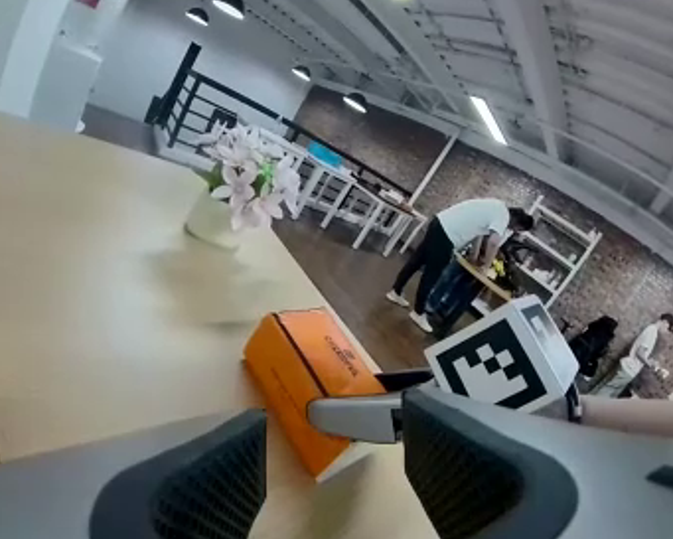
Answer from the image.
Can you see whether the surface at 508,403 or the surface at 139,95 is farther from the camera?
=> surface at 139,95
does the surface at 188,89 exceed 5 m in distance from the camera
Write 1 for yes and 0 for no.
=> 0
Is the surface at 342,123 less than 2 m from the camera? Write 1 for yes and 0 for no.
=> 0
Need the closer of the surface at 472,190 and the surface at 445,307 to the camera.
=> surface at 445,307
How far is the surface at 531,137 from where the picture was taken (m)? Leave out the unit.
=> 3.77
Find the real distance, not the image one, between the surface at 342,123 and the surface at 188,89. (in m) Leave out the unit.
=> 2.57
